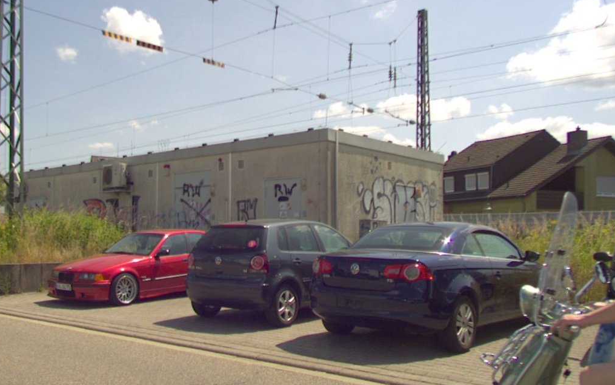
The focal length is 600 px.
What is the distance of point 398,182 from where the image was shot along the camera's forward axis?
55.7 feet

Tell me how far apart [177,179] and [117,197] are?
2.84 metres

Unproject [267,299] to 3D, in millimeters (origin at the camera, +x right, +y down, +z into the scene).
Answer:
(-532, 1375, 7995)

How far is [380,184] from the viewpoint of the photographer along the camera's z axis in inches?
636

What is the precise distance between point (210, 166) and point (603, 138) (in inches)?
1248

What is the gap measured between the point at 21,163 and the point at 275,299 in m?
8.74

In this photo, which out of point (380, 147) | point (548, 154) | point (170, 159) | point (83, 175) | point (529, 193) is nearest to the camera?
point (380, 147)

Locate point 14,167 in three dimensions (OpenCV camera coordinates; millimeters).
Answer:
(-6915, -611, 13464)

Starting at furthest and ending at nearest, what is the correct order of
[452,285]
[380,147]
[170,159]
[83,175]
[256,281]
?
[83,175] > [170,159] > [380,147] > [256,281] > [452,285]

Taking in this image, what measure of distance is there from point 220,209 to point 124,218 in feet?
14.1

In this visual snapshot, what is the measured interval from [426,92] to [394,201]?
54.2ft

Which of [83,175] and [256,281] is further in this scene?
[83,175]

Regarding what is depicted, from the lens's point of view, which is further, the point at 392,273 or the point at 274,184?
the point at 274,184

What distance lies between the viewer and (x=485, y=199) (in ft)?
130

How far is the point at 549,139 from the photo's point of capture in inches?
1681

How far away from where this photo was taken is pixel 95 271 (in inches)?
391

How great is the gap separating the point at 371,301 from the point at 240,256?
6.82 feet

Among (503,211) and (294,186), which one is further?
(503,211)

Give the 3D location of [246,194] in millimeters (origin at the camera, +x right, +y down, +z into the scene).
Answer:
(-1571, 54, 15622)

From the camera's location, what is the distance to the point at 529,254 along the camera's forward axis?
8.52 meters

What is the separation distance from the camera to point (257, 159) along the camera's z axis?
610 inches

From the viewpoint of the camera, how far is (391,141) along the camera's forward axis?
16.9m

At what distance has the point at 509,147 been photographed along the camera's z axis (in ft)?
139
